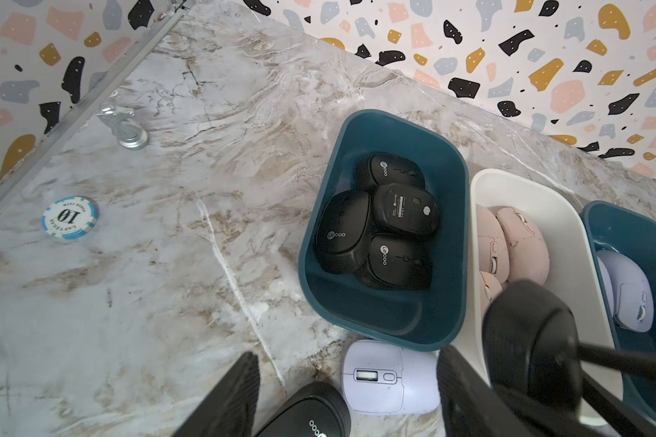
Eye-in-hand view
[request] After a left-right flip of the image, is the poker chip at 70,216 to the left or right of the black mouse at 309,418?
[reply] right
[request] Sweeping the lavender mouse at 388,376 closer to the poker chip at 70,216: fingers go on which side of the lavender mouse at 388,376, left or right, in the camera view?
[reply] right
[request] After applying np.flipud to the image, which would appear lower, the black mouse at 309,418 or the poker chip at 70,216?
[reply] the poker chip
